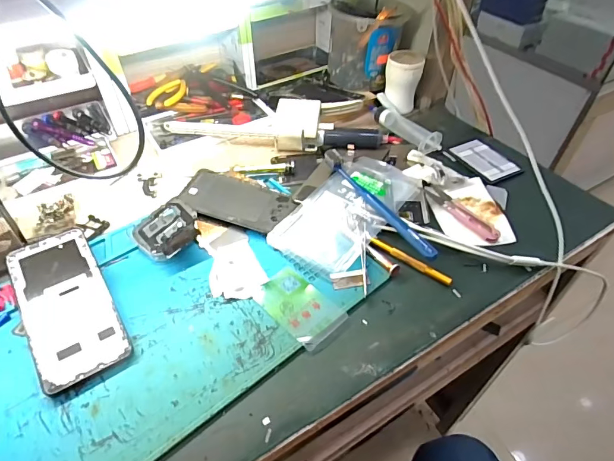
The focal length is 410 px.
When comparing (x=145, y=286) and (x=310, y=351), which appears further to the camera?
(x=145, y=286)

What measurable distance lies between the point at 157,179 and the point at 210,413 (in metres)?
0.325

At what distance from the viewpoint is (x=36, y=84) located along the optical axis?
516mm

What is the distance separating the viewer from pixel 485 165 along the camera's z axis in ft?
1.805

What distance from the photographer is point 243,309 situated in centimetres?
39.7

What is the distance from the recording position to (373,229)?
0.460 meters

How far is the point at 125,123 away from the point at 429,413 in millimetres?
995

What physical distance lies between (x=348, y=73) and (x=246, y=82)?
16.7 centimetres

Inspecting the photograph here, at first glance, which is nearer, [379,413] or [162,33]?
[379,413]

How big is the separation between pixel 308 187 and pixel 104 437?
1.072 feet

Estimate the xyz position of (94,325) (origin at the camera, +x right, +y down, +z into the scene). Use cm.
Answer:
(-19.4, 8.7, 36.5)

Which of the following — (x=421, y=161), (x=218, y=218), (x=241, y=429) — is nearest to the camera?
(x=241, y=429)

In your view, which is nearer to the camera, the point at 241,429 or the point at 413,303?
the point at 241,429

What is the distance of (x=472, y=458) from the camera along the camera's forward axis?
57.1 centimetres

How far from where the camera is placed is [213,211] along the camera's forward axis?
0.468 meters

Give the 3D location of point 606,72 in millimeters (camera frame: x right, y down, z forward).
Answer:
(721, -381, 1002)

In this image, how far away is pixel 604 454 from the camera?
1.063 m

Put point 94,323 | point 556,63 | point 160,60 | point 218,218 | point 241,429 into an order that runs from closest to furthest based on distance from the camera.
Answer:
point 241,429
point 94,323
point 218,218
point 160,60
point 556,63

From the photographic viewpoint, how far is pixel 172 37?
22.48 inches

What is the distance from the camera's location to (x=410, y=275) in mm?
427

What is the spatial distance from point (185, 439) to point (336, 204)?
28.3 cm

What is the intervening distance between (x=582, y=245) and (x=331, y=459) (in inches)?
14.68

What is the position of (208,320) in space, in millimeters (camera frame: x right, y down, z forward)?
(-95, 86, 387)
